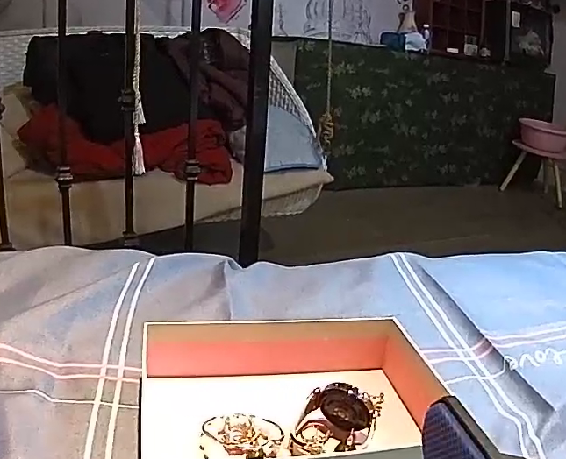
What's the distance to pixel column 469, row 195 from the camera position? 2.83 metres.
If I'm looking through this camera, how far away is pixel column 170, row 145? 1.47 metres.
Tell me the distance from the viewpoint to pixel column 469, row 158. 2.93 metres.
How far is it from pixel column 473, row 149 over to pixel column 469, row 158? 0.06 metres.
